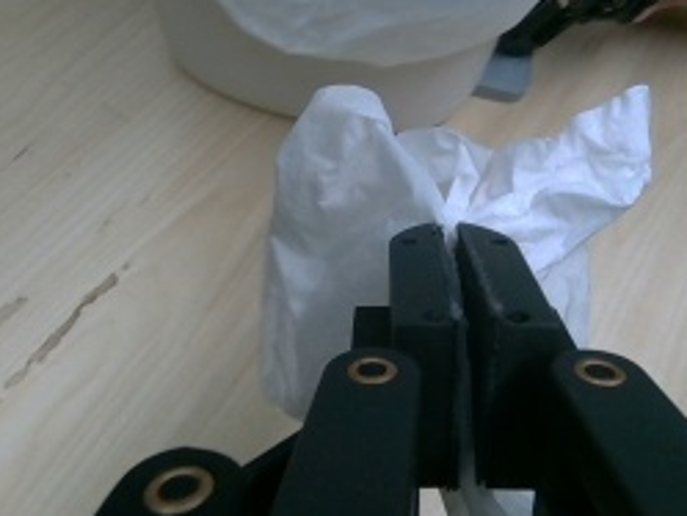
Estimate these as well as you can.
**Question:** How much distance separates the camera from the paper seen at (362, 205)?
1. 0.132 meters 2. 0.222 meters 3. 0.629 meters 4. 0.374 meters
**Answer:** 1

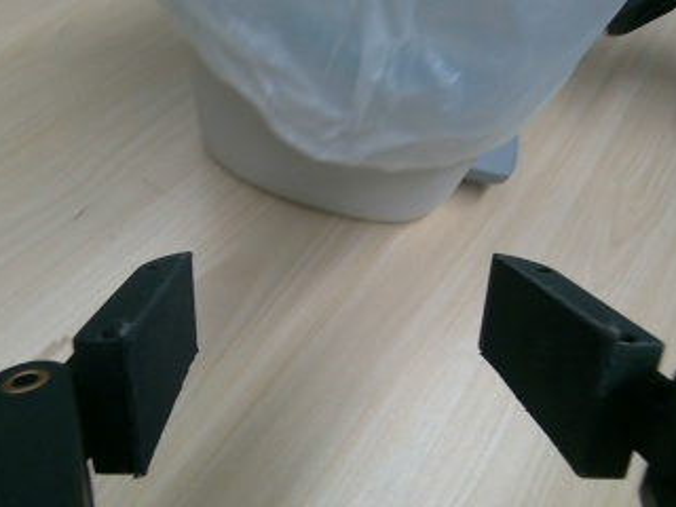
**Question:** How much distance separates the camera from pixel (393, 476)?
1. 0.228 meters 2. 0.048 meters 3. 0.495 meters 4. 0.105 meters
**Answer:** 1

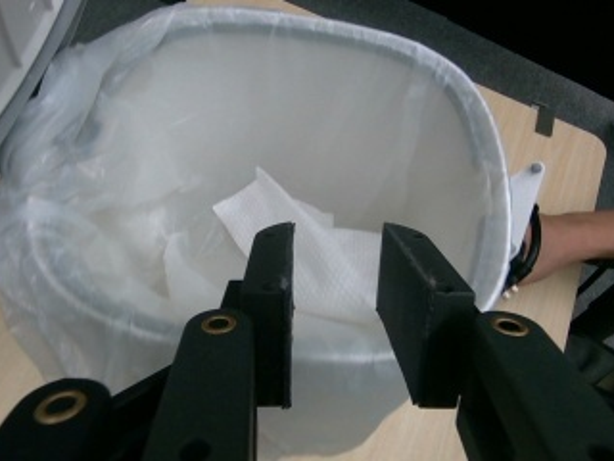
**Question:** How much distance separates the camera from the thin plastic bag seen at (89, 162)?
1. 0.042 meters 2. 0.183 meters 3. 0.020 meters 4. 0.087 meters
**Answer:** 2

